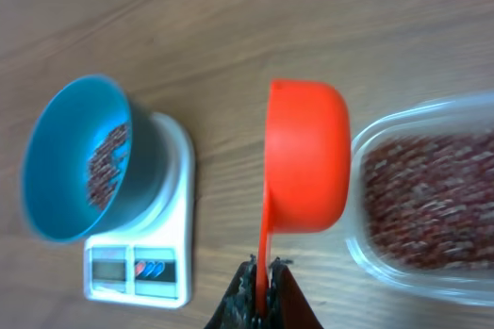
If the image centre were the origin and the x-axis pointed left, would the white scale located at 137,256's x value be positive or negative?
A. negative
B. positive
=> B
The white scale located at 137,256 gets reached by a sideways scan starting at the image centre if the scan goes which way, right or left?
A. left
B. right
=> A
